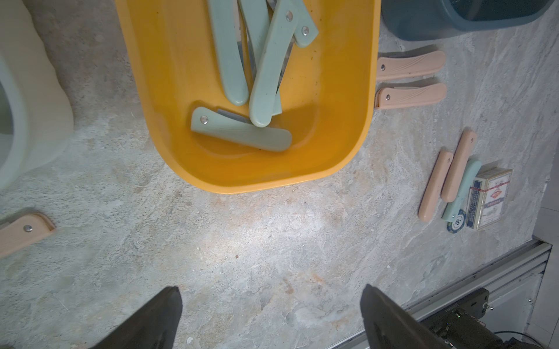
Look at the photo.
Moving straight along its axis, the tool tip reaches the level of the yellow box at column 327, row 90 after 15 centimetres.
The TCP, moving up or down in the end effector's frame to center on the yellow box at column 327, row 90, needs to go 8 centimetres up.
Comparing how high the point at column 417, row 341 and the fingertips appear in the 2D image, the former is lower.
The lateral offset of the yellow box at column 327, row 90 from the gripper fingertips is 5 centimetres right.
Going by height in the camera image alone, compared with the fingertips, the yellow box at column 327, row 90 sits higher.
